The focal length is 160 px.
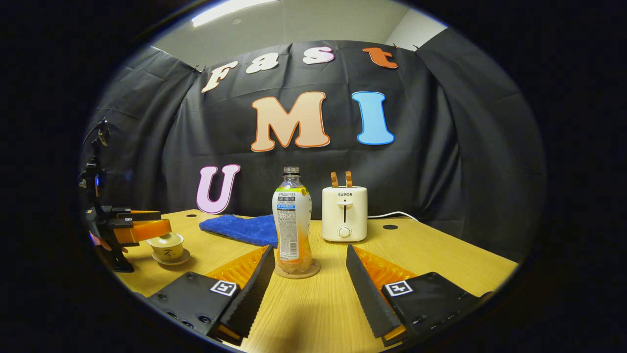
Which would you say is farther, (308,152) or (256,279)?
(308,152)

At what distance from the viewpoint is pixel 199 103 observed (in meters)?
0.923

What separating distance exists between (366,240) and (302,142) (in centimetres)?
56.7

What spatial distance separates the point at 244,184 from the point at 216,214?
0.934 ft

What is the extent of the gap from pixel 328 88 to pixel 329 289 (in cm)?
93.6

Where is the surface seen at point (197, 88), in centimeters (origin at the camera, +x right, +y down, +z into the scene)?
(-111.7, -101.2, 94.2)

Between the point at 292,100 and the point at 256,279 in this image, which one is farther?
the point at 292,100

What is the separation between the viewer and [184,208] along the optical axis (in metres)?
0.892

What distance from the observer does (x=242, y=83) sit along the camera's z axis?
83.4 cm

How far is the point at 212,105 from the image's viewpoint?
0.894 metres

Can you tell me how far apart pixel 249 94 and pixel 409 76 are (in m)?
1.066

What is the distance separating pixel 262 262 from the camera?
0.333 ft

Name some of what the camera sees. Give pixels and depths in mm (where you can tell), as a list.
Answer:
- water bottle [292, 220]
- wooden table [441, 264]
- white toaster [344, 213]: 399 mm
- round coaster [313, 270]: 254 mm

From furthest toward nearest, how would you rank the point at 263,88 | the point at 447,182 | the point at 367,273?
the point at 263,88, the point at 447,182, the point at 367,273

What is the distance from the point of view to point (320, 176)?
759 millimetres

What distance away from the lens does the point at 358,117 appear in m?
0.717

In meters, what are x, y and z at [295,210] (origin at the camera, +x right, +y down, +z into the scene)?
(-0.027, 0.050, 0.229)

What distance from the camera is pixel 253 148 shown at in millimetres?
784
